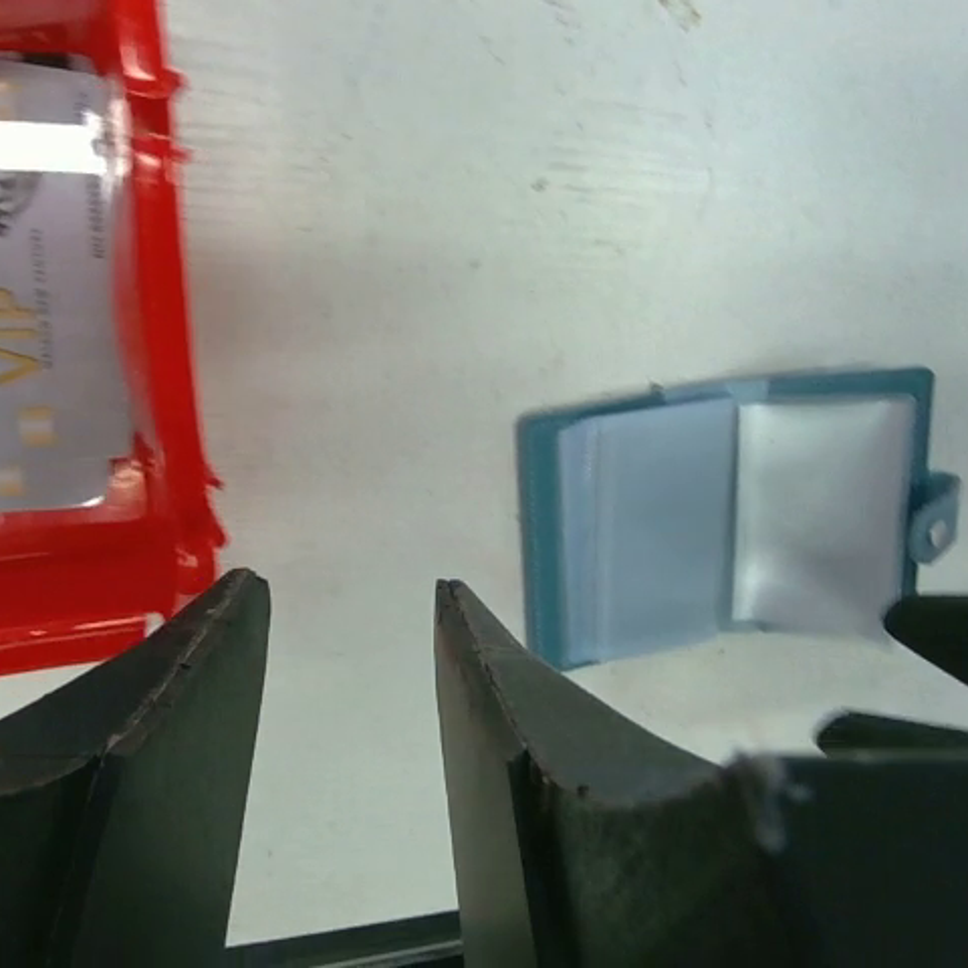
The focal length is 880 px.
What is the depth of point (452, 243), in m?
0.283
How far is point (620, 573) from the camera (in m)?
0.324
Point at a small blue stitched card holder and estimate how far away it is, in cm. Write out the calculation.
Pixel: (735, 503)
Endpoints: (522, 537), (957, 492)
Span in the image = sqrt((957 - 522)**2 + (537 - 492)**2) = 437 px
True span ~ 15.6 cm
Depth = focal length * true span / span in the image = 880 * 15.6 / 437 = 31.4 cm
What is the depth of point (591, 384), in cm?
31.3
